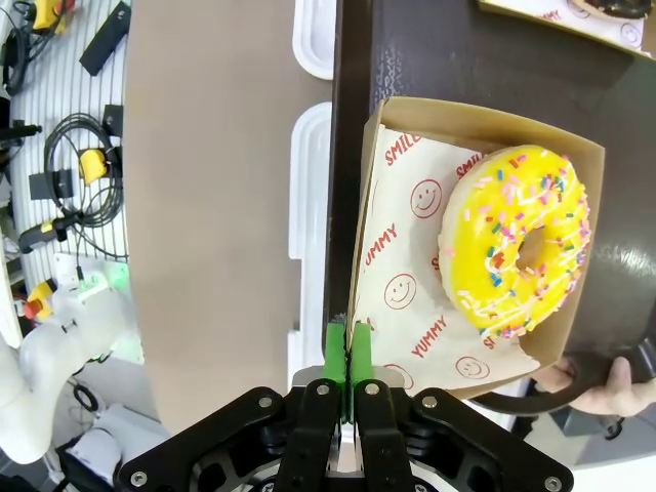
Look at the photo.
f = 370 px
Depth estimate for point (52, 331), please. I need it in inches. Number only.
20.4

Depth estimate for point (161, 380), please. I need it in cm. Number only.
56.1

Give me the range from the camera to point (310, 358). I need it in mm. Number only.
483

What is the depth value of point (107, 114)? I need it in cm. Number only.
57.6

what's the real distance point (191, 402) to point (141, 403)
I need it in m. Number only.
1.582

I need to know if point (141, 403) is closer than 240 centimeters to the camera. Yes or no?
yes

